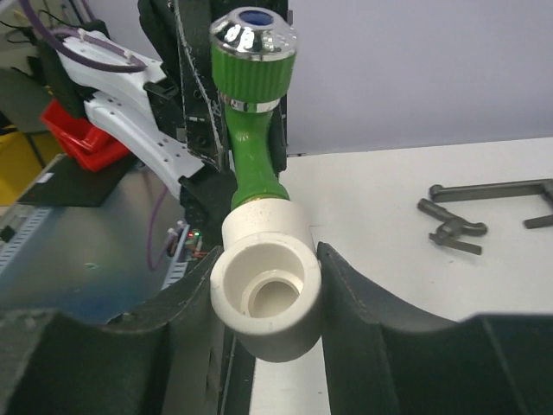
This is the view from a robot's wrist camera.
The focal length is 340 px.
The estimated depth of the point at 141,272 from the camera is 56 centimetres.
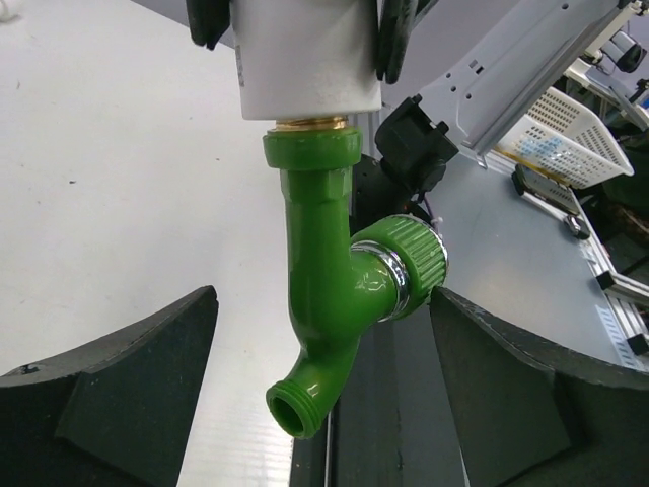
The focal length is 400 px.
The estimated depth of the point at 431,172 from the camera is 45 centimetres.
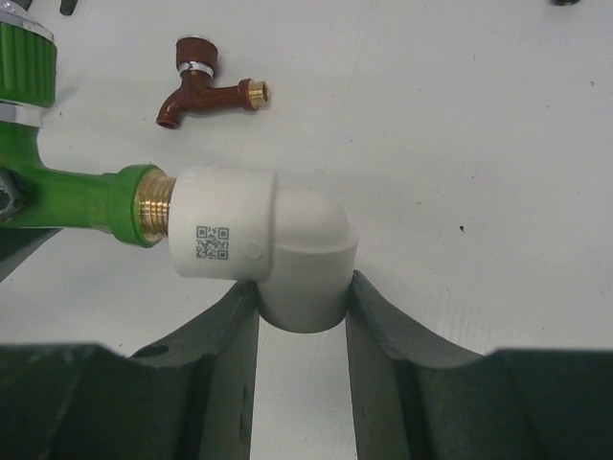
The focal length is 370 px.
The estimated depth of the point at 525,180 from the camera is 27 centimetres.
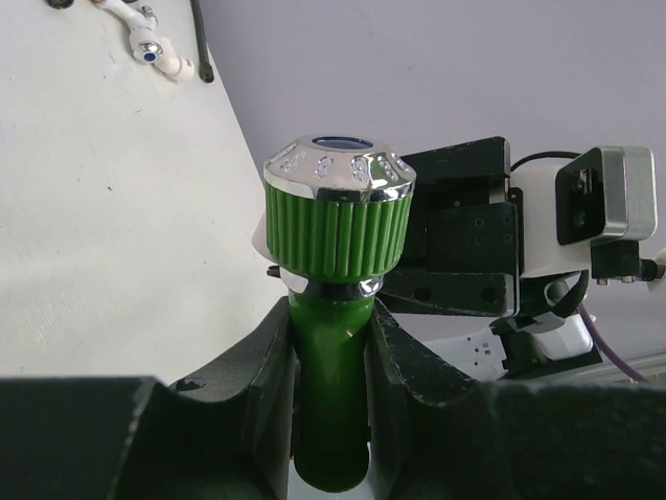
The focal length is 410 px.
The estimated depth of the point at 97,46 from the camera is 49 centimetres.
